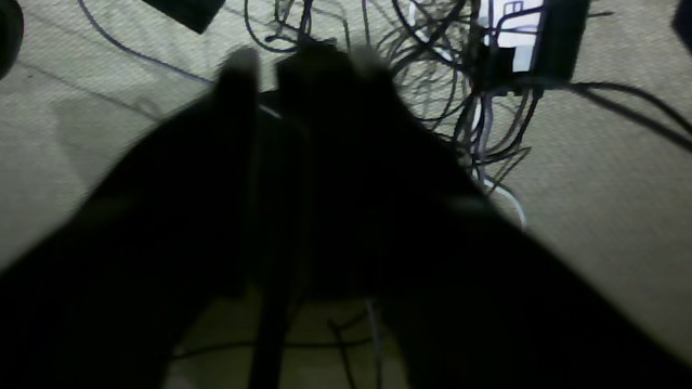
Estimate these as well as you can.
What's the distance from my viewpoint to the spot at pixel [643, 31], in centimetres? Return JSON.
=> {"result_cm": 75.0}
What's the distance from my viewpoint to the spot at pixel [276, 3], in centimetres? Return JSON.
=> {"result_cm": 68.0}
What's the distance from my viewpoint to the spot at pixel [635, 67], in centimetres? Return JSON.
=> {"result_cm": 78.5}
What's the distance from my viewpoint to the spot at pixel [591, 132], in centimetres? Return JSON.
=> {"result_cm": 86.5}
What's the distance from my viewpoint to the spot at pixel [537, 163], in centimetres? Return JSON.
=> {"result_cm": 90.6}
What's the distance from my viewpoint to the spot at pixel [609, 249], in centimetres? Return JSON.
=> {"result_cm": 102.4}
